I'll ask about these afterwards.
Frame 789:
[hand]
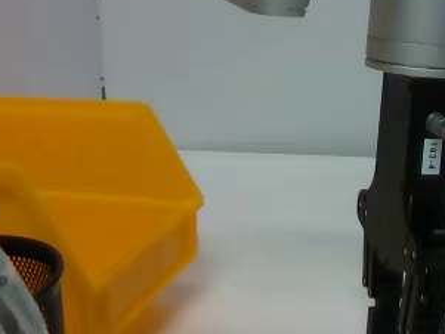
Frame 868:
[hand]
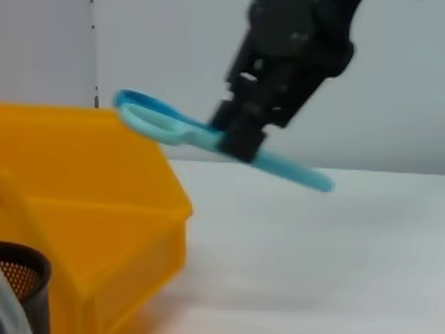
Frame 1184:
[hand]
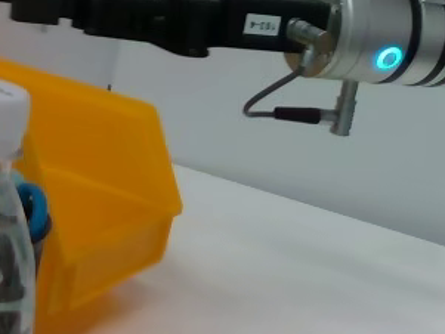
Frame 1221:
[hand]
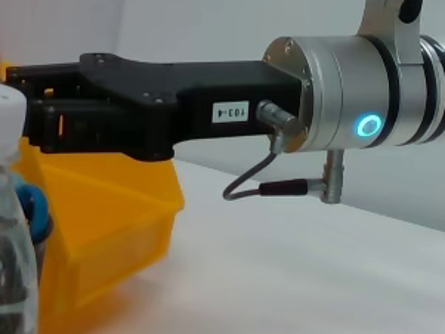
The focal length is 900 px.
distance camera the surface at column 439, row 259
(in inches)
around 30.4 inches

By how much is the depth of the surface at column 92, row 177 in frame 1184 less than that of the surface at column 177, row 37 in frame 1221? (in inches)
12.8 inches

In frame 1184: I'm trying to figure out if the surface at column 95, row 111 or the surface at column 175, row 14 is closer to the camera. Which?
the surface at column 175, row 14

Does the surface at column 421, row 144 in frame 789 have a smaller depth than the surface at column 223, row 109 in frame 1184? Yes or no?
yes

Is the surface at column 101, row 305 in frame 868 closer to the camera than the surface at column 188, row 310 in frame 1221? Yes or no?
yes

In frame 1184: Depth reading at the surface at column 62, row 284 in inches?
around 18.7 inches

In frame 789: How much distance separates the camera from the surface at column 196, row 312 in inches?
around 21.6 inches

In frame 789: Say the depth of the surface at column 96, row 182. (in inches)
around 22.6 inches

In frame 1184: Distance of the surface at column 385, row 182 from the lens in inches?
around 35.0 inches

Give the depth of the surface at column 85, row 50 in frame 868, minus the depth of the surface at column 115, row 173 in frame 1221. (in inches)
12.1 inches

